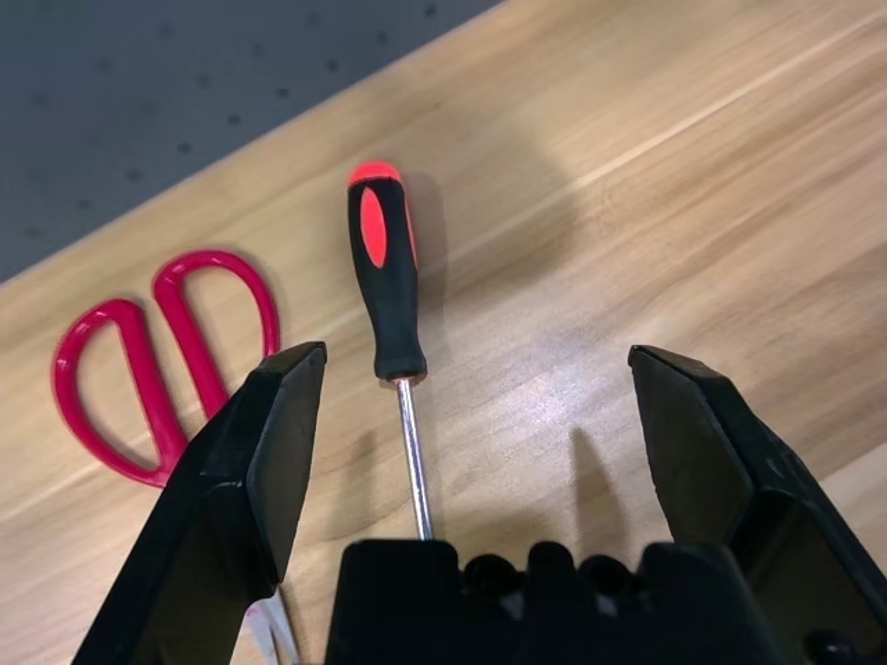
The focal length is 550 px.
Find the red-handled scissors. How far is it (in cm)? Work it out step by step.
Location: (118, 311)
Edges: (64, 418), (164, 383)
Apparent size = √((164 - 64)² + (418 - 383)²) = 106 px
Physical size ≈ 4.3 cm
Distance = focal length · physical size / apparent size = 550 · 4.3 / 106 = 22.3 cm
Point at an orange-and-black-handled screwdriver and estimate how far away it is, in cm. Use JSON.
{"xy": [383, 248], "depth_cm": 20.5}
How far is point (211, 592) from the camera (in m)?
0.077
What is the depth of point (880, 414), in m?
0.181
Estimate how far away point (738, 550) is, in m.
0.083
